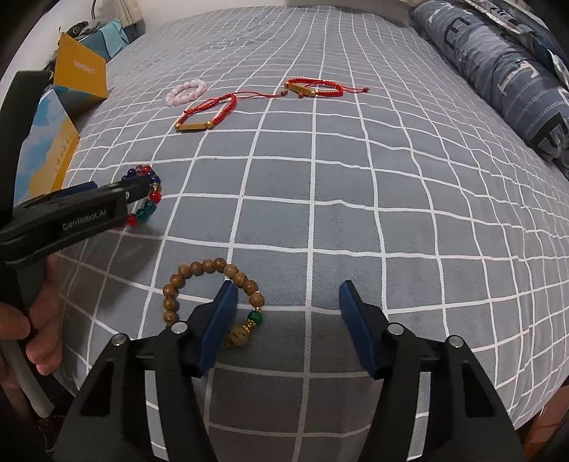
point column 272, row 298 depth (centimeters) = 11.8
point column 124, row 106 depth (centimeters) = 24.6
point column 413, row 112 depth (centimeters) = 21.9
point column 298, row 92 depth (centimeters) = 22.6
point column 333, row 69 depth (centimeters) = 28.5
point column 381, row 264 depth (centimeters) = 12.9
